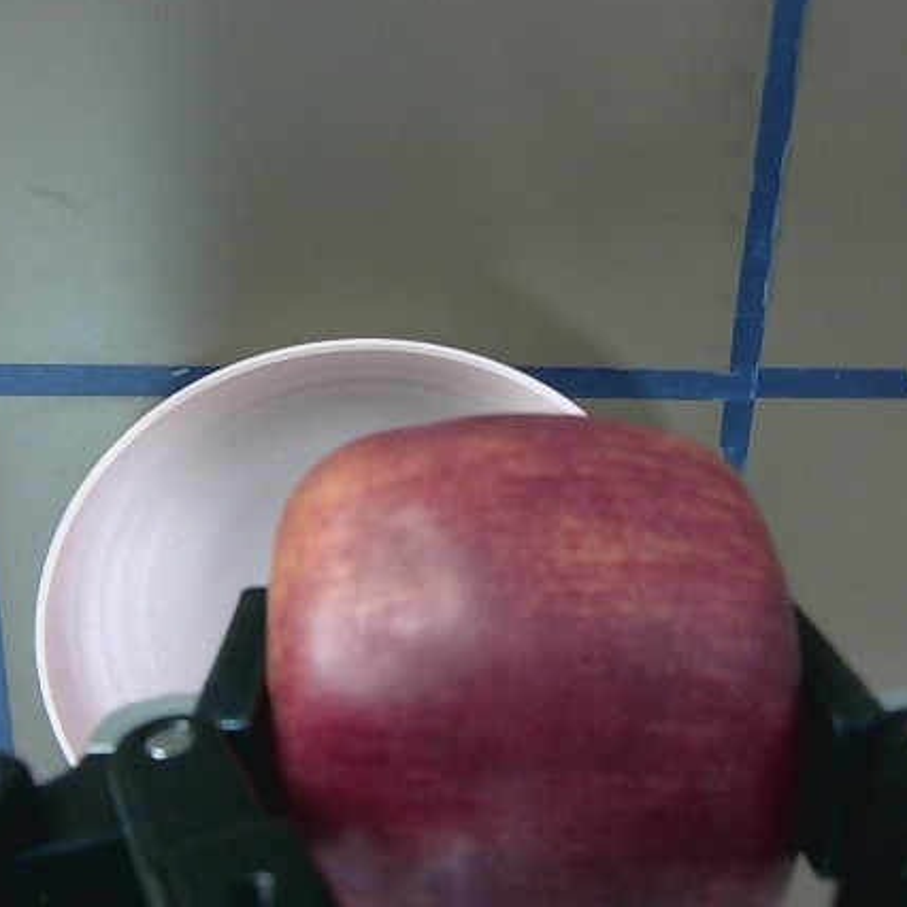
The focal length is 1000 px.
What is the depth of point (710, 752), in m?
0.114
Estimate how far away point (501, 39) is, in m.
0.276
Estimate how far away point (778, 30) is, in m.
0.280
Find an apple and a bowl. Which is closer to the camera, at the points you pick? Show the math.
Apple: pixel (535, 667), depth: about 11.3 cm
Bowl: pixel (165, 533), depth: about 30.4 cm
Compare the depths: 11.3 < 30.4
Closer to the camera: apple
